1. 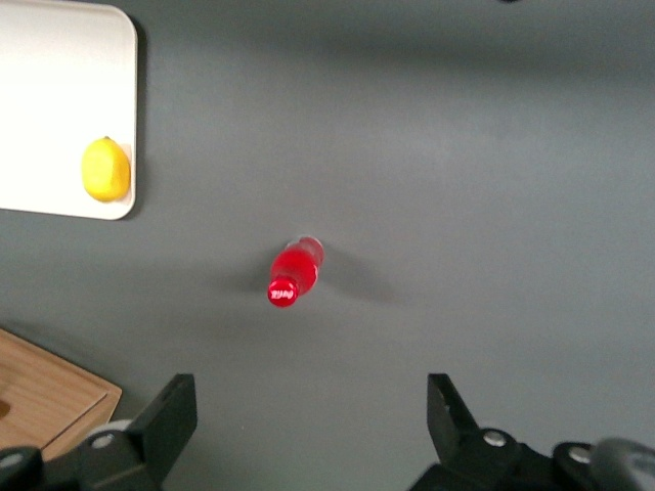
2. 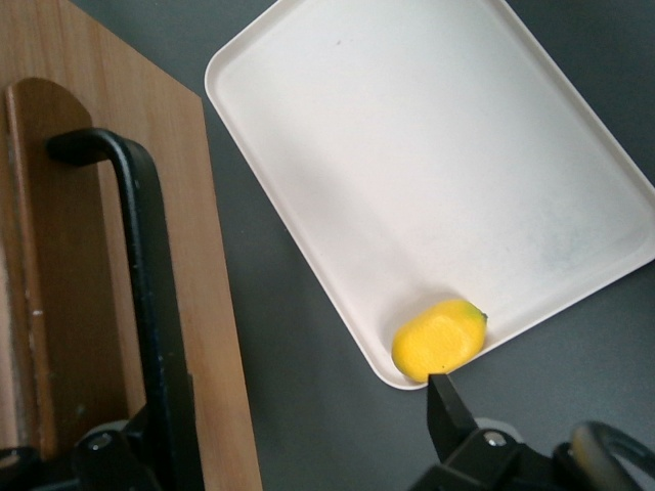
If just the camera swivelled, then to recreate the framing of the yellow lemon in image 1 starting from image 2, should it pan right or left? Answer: right
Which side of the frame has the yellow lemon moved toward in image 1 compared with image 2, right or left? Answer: left
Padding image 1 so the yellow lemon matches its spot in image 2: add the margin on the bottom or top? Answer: top
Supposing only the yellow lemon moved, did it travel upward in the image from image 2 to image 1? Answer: yes
